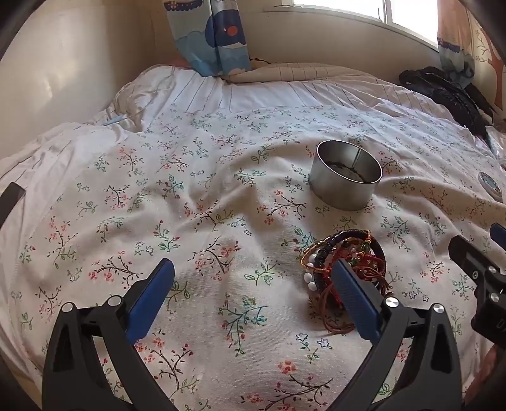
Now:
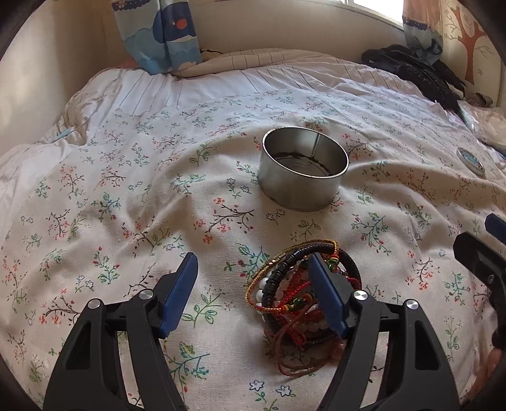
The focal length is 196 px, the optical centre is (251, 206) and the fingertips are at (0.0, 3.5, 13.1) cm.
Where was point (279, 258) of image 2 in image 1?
[325, 240]
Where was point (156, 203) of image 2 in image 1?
[220, 189]
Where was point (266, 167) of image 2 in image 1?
[318, 170]
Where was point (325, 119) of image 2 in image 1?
[364, 136]
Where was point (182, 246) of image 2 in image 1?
[245, 225]
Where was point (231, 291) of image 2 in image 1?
[285, 262]
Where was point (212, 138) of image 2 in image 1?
[270, 142]
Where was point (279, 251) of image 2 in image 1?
[324, 236]
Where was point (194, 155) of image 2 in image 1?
[255, 154]
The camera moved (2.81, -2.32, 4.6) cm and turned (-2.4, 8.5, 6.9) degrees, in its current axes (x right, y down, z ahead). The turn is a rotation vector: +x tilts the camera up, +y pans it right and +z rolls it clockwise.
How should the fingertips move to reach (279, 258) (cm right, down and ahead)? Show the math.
In image 1: (325, 240)
Lens distortion: small
With the camera's turn undone = (325, 240) rotated by (2.4, -8.5, -6.9) degrees = (296, 223)
Parallax in y = 223 − 258 = -35 px
Pixels from centre = 223 − 206 = 17 px
Depth = (focal length × move down − pixels from centre × move ahead) / parallax = (196 × (-2.32) − 17 × 4.6) / (-35) = (-454.72 − 78.2) / (-35) = -532.92 / (-35) = 15.2 cm
Right of the camera ≈ 2.3 cm
Down from the camera ≈ 4.2 cm
Offset = (right, down, depth) − fingertips = (2.3, 4.2, 15.2) − (0.0, 3.5, 13.1) = (2.3, 0.7, 2.1) cm
Between the fingers? no
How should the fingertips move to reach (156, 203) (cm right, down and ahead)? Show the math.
In image 1: (220, 189)
Lens distortion: too large to triangulate
Depth ≈ 22.0 cm
Right of the camera ≈ -11.6 cm
Down from the camera ≈ -0.3 cm
Offset = (right, down, depth) − fingertips = (-11.6, -0.3, 22.0) − (0.0, 3.5, 13.1) = (-11.6, -3.8, 8.9) cm
Between the fingers? no
